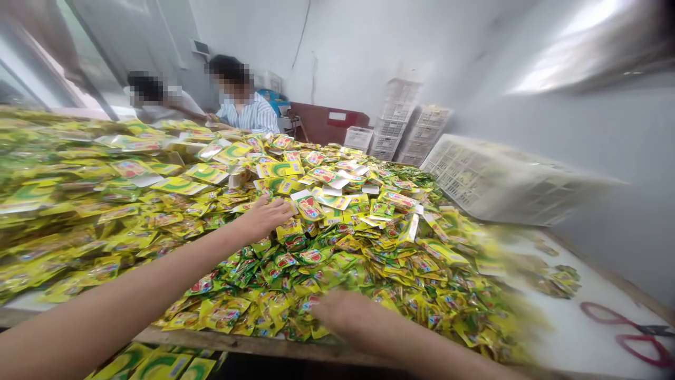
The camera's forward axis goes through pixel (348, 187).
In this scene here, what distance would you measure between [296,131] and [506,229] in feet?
12.38

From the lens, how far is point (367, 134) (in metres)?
2.85

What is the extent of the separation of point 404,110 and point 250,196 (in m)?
2.65

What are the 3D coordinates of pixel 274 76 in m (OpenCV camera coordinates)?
(-1.129, -2.250, 2.547)

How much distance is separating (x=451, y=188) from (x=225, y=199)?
37.41 inches

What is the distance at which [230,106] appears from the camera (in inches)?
48.11

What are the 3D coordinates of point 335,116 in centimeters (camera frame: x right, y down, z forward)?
(-23.9, -175.0, 311.6)

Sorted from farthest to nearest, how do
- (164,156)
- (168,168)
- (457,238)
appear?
1. (164,156)
2. (168,168)
3. (457,238)

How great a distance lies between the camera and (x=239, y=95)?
38.77 inches

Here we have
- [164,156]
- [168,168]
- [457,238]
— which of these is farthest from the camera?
[164,156]

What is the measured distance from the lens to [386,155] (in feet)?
9.56

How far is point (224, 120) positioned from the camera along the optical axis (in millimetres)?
1337

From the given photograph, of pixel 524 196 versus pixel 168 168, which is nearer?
pixel 168 168

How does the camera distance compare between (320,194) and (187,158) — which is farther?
(187,158)

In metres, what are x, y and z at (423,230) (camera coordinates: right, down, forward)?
(0.207, 0.162, 0.460)

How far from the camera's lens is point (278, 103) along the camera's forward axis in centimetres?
287.3

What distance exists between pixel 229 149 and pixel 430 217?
71.2cm

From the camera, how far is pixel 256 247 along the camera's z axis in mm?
374

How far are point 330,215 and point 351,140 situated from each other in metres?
2.61

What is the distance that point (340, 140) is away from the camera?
12.635 ft

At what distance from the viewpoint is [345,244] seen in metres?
0.41

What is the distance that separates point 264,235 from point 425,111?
2909 mm
